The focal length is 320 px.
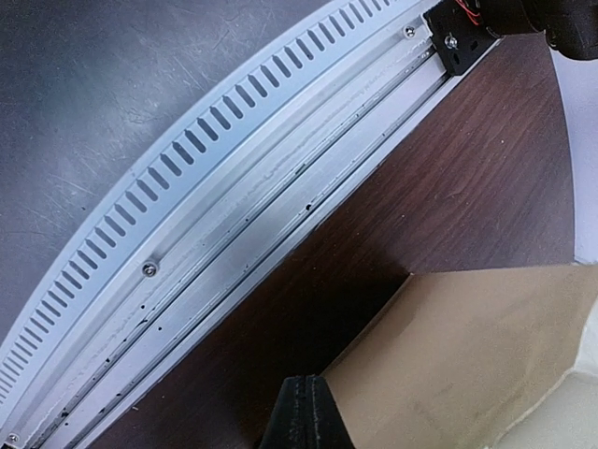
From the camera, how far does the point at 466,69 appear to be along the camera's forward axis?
253 millimetres

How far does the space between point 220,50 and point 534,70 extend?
1.330ft

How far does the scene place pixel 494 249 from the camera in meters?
0.378

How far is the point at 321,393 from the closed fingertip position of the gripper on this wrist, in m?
0.013

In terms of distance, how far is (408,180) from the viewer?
0.902ft

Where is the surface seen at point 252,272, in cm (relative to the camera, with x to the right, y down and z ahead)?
(-3.9, 3.8, 23.9)

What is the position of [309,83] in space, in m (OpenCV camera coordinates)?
(0.004, -0.098, 0.210)

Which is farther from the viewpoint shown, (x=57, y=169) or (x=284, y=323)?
(x=284, y=323)

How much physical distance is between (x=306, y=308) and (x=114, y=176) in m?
0.187

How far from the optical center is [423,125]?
264 millimetres

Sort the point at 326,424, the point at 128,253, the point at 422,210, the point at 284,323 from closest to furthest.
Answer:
the point at 326,424 < the point at 128,253 < the point at 284,323 < the point at 422,210

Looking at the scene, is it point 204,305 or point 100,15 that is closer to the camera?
point 100,15

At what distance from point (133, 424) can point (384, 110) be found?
14.60 inches

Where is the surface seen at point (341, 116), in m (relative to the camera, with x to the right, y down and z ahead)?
(0.028, -0.079, 0.228)

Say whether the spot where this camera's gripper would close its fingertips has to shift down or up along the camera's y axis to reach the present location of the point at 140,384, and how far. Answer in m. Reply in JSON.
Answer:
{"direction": "down", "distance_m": 0.088}

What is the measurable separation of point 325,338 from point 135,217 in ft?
0.668

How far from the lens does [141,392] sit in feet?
0.756

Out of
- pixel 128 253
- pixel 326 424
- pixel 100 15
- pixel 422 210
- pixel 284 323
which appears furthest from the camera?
pixel 422 210

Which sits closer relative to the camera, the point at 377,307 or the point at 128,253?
the point at 128,253

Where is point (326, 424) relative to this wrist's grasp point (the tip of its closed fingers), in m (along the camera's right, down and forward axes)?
(0.004, -0.006, -0.027)

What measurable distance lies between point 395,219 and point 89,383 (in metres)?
0.315

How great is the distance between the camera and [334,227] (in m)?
0.257

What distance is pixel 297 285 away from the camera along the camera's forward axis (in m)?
0.260

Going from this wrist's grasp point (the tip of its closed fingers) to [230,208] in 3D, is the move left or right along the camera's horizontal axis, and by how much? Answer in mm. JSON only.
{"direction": "left", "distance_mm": 52}

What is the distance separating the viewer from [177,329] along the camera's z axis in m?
0.227

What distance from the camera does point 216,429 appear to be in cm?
27.9

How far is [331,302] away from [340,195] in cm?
9.9
